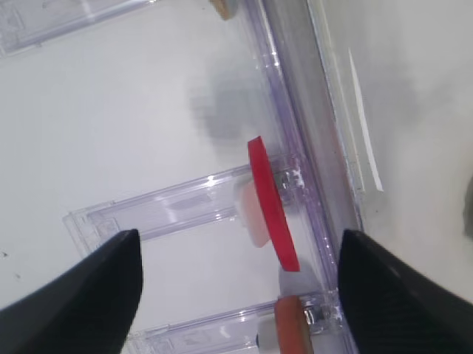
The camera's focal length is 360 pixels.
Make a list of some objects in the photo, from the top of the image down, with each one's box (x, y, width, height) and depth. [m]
1. clear plastic organizer: [65, 0, 289, 354], 0.281 m
2. clear plastic organizer: [0, 0, 156, 54], 0.231 m
3. red plastic strip: [248, 136, 52, 135], 0.175 m
4. brown cylindrical object: [275, 296, 38, 58], 0.217 m

